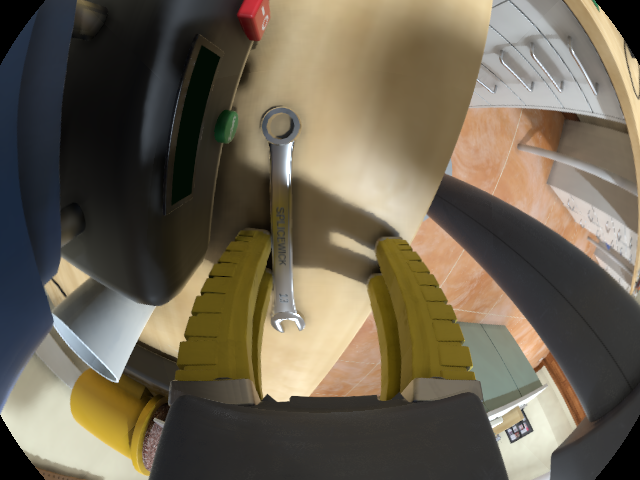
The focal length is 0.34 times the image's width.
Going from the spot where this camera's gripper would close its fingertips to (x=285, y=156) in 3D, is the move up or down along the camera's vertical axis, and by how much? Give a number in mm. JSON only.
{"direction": "up", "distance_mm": 63}

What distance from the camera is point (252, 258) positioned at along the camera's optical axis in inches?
4.26

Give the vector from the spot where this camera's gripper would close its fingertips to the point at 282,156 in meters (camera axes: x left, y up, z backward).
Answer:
(0.022, 0.063, 0.032)

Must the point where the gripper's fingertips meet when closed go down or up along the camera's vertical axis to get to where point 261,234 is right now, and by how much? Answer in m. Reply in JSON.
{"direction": "up", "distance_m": 0.020}

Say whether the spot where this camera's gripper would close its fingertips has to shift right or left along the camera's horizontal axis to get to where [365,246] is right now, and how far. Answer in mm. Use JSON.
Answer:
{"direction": "right", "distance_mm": 29}

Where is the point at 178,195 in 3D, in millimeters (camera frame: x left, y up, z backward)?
(51, 16, -67)

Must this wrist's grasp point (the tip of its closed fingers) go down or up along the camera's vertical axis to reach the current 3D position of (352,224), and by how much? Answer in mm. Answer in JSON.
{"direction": "up", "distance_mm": 27}

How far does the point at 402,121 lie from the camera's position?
0.11m

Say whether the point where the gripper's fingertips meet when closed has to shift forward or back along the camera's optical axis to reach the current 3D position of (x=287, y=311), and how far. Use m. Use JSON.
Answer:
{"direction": "forward", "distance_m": 0.023}

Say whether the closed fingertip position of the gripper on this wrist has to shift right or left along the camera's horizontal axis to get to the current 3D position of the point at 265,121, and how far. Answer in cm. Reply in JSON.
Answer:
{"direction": "left", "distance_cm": 3.0}

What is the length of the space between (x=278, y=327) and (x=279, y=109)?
0.16 metres

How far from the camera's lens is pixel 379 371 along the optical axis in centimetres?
176.9

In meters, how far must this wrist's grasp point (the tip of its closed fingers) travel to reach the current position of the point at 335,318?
0.06

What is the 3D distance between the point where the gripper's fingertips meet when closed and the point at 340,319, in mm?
65

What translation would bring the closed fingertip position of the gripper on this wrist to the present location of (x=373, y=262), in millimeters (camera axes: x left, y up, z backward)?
(-37, 1, -8)

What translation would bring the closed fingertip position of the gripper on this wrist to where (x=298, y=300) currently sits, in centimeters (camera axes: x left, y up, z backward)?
(1.9, -3.1, -2.4)

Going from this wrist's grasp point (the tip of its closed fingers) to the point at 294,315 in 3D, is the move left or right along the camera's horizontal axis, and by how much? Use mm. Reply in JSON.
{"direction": "left", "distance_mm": 22}

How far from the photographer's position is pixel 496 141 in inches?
33.23
